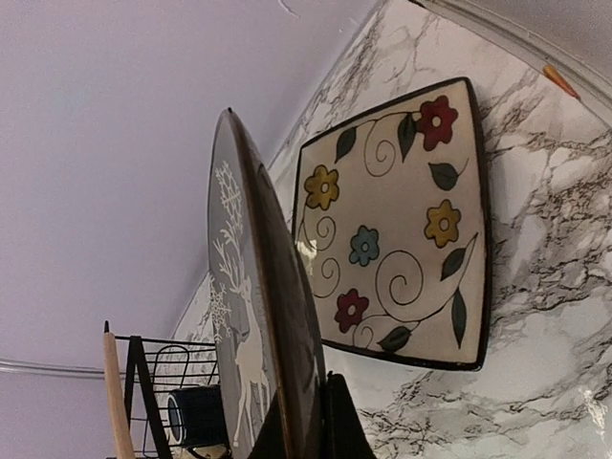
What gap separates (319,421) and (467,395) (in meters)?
0.184

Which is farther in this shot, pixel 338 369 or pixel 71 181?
pixel 71 181

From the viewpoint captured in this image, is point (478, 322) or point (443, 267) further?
point (443, 267)

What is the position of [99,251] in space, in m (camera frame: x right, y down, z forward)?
(-0.348, 0.044, 0.507)

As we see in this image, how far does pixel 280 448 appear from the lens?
5.9 cm

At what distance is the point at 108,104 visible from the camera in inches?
13.29

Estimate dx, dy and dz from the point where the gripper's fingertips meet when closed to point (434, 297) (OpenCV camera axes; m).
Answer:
(0.098, 0.000, 0.128)

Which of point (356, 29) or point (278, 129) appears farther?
point (278, 129)

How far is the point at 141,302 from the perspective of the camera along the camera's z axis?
2.139 ft

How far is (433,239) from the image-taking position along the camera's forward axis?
229 millimetres

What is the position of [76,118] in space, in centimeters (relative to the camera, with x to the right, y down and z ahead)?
(-27.6, -13.5, 33.0)

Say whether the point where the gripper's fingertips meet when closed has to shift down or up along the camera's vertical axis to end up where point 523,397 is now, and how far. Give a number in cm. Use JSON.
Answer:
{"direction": "down", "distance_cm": 5.9}

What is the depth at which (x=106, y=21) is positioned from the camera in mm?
265

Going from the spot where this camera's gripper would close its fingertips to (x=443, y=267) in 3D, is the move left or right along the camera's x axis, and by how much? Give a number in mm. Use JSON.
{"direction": "right", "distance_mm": 102}

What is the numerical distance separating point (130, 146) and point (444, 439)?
470 mm

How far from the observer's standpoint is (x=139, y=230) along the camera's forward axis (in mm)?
506

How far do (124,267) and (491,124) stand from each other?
0.601 metres

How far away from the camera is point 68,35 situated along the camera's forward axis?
0.257m

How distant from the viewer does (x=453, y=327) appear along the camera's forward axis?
0.656ft

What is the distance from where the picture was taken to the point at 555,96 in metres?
0.167

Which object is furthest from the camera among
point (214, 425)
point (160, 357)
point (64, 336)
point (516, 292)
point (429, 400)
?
point (160, 357)

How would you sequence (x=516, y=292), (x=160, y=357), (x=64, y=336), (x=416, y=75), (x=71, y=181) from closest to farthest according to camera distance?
(x=516, y=292)
(x=416, y=75)
(x=71, y=181)
(x=64, y=336)
(x=160, y=357)

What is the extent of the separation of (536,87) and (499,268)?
0.133m

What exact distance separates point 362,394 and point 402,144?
0.224 meters

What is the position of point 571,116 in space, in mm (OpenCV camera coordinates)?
(182, -73, 158)

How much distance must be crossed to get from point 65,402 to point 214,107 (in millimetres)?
972

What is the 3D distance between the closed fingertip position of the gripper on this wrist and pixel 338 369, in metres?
0.225
